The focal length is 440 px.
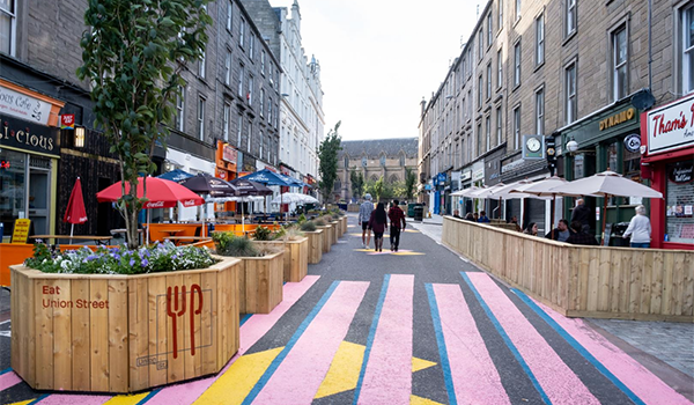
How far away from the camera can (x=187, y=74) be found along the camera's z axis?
20016mm

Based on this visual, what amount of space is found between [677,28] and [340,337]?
10963 millimetres

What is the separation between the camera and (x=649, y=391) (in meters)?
3.86

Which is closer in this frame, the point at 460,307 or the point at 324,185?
the point at 460,307

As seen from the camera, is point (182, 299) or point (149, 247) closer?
point (182, 299)

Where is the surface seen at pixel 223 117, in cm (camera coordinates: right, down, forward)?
(-704, -486, 2528)

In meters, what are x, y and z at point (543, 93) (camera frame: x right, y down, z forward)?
(8.50, -4.74, 19.16)

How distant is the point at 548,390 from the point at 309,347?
2.38 meters

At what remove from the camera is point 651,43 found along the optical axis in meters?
11.2

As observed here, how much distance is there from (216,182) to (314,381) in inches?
339

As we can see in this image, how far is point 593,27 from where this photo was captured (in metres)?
14.5

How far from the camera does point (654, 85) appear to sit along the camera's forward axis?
11.2m

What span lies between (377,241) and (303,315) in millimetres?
7978

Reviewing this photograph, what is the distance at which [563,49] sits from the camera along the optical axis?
16844 mm

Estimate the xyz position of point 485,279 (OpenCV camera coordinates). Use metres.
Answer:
(2.89, 1.61, 9.25)

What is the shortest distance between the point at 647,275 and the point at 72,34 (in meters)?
14.8

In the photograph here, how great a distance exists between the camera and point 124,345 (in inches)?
143

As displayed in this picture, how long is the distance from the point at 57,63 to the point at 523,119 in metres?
18.9

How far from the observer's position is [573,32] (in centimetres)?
1597

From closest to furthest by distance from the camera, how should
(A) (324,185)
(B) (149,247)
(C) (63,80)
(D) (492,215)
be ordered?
1. (B) (149,247)
2. (C) (63,80)
3. (D) (492,215)
4. (A) (324,185)

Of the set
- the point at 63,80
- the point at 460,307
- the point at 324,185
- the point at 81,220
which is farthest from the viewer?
the point at 324,185

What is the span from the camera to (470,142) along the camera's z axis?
33.0 meters

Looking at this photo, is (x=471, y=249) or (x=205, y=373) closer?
(x=205, y=373)
